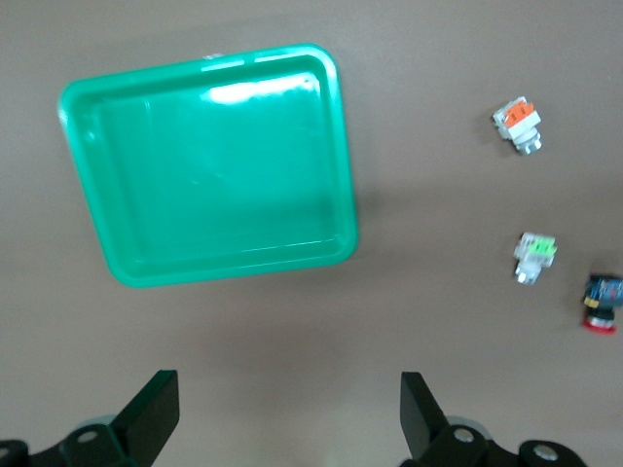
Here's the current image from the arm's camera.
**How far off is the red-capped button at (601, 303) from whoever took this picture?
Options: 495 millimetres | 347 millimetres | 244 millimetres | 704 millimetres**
495 millimetres

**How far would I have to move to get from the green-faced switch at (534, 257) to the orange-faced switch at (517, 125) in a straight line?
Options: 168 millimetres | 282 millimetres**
168 millimetres

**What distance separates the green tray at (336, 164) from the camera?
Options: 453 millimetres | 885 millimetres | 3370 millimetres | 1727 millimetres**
453 millimetres

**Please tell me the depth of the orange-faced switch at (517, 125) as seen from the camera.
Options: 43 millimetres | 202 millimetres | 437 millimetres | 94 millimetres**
437 millimetres

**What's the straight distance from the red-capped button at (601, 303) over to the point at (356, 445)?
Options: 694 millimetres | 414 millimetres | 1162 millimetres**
414 millimetres

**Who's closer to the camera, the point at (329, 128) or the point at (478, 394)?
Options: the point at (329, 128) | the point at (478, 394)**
the point at (329, 128)

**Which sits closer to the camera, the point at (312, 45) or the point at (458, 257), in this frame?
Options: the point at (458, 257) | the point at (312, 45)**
the point at (312, 45)

